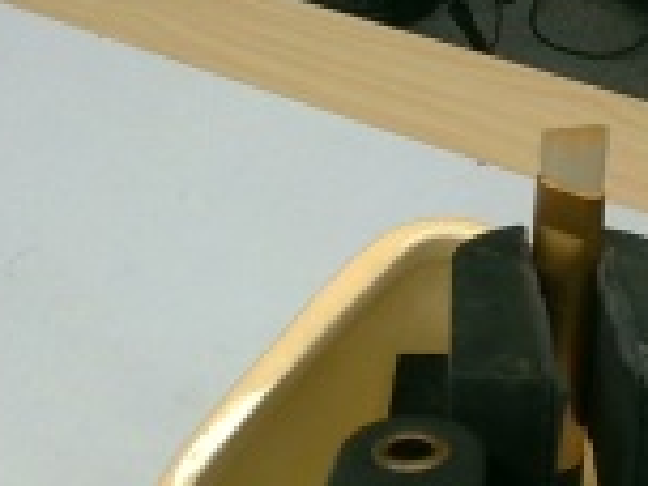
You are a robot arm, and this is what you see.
Depth of the thin strip at x=569, y=198 from the viewer? roughly 99mm
Which of the cup at x=283, y=424 and the point at x=598, y=104 is at the greater distance from the camera? the point at x=598, y=104
Compared with the point at x=83, y=351, is the point at x=381, y=368 farther from the camera? Reply YES or NO. NO
What's the range from the camera to the point at x=496, y=326? roughly 86mm
Find the real distance, not the image one, between the thin strip at x=569, y=198 and the point at x=202, y=36. roughly 406mm
How much further from the camera does the point at x=202, y=36 appear to be than the point at x=206, y=309? roughly 171mm
How far is the point at x=334, y=292 from where the picture was taken? roughly 155mm
The point at x=206, y=309 is how far from the cup at x=283, y=424? roughly 168mm
